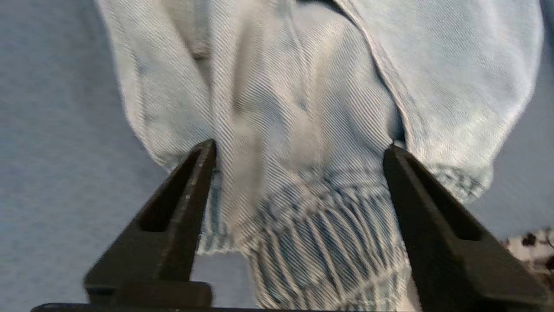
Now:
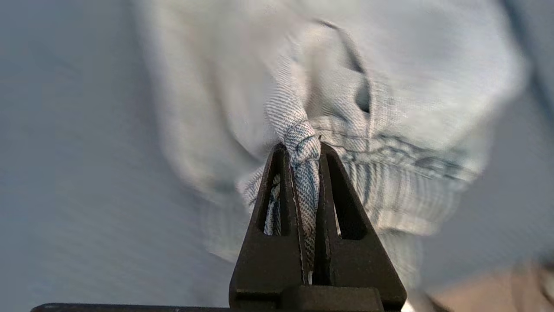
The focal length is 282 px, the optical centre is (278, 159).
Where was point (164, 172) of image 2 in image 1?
[107, 145]
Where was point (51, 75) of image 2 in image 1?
out of view
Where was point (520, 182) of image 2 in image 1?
[520, 155]
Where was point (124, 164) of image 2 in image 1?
[50, 135]
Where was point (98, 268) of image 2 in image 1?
[23, 269]
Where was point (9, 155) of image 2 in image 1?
out of view
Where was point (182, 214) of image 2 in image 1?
[134, 198]
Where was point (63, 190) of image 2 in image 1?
out of view
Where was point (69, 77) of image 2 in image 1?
out of view
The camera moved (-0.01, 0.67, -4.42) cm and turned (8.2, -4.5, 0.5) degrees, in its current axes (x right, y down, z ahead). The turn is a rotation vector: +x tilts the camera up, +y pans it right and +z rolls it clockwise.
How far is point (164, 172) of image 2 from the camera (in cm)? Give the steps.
Match in image 1: (107, 145)
Lens distortion: small
With the camera's turn undone = (107, 145) rotated by (-8.2, 4.5, -0.5) degrees = (136, 187)
Shift in x = 136 − 164 = -28 px
Pixels from centre = 136 − 278 = -142 px
Depth = (focal length × move right − pixels from centre × move ahead) / shift = (282 × (-0.01) − (-142) × (-4.42)) / (-28) = (-2.82 − 627.64) / (-28) = -630.46 / (-28) = 22.5 cm
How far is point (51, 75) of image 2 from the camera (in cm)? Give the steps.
Match in image 1: out of view, so can't triangulate
Estimated depth ≈ 19.9 cm
